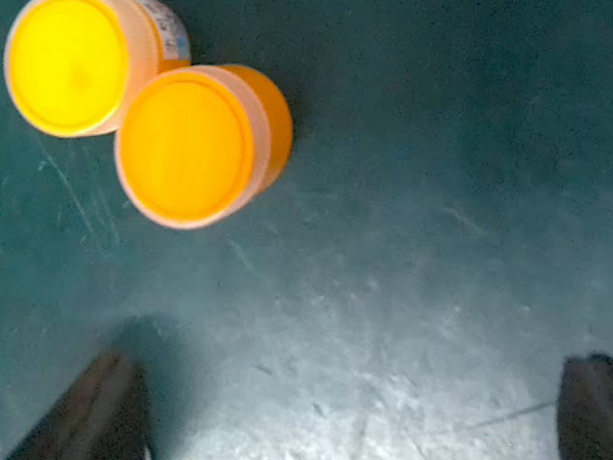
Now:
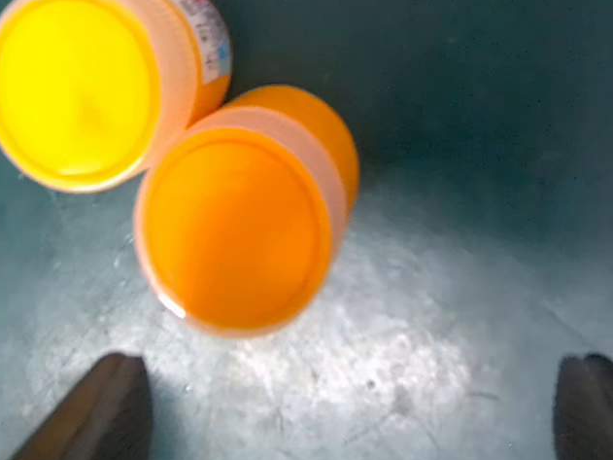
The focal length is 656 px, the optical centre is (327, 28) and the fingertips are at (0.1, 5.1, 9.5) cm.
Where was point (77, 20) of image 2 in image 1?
[68, 12]
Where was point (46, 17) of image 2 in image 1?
[46, 13]
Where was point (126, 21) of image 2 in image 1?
[101, 8]
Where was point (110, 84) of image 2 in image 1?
[92, 54]
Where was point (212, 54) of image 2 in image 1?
[171, 41]
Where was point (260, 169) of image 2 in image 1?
[200, 99]
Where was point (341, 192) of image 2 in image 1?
[269, 123]
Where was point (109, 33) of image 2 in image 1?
[90, 18]
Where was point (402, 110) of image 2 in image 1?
[320, 71]
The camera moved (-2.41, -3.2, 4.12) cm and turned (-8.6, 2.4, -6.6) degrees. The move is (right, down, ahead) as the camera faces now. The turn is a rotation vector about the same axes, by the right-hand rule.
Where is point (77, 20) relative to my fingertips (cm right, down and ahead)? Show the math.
In image 1: (68, 12)
Lens distortion: small
With the camera's turn undone = (68, 12) rotated by (8.6, -2.4, 6.6) degrees = (40, -121)
Shift in y = -121 - 20 = -141 px
Pixels from centre = -121 - 28 = -149 px
Depth = (focal length · move down - pixels from centre · move ahead) / shift = (656 · (-3.2) - (-149) · 4.12) / (-141) = (-2099.2 - (-613.88)) / (-141) = -1485.32 / (-141) = 10.5 cm
Right of the camera = (x - centre x) · depth / focal length = (77 - 327) · 10.5 / 656 = -4.0 cm
Down from the camera = (y - centre y) · depth / focal length = (20 - 28) · 10.5 / 656 = -0.1 cm
From the fingertips = (right, down, depth) - fingertips = (-4.0, -0.1, 10.5) - (0.1, 5.1, 9.5) = (-4.1, -5.2, 1.0) cm
Is that point where the fingertips would close? no
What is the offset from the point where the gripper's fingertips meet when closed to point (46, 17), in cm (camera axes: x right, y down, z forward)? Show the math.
In image 1: (46, 13)
Lens distortion: small
With the camera's turn undone = (46, 13) rotated by (8.6, -2.4, 6.6) degrees = (17, -123)
Shift in y = -123 - 17 = -140 px
Pixels from centre = -123 - 28 = -151 px
Depth = (focal length · move down - pixels from centre · move ahead) / shift = (656 · (-3.2) - (-151) · 4.12) / (-140) = (-2099.2 - (-622.12)) / (-140) = -1477.08 / (-140) = 10.6 cm
Right of the camera = (x - centre x) · depth / focal length = (46 - 327) · 10.6 / 656 = -4.5 cm
Down from the camera = (y - centre y) · depth / focal length = (17 - 28) · 10.6 / 656 = -0.2 cm
From the fingertips = (right, down, depth) - fingertips = (-4.5, -0.2, 10.6) - (0.1, 5.1, 9.5) = (-4.6, -5.3, 1.1) cm
Is that point where the fingertips would close? no
